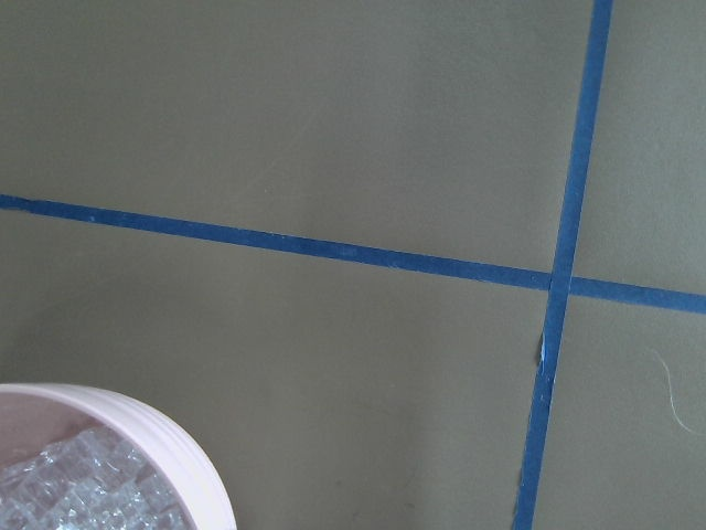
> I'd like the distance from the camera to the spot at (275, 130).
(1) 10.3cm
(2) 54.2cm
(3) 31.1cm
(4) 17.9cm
(3) 31.1cm
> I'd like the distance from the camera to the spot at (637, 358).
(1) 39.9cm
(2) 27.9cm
(2) 27.9cm
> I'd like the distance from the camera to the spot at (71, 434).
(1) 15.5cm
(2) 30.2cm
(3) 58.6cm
(2) 30.2cm
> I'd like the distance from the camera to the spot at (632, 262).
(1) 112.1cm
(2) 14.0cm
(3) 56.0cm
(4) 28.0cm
(4) 28.0cm
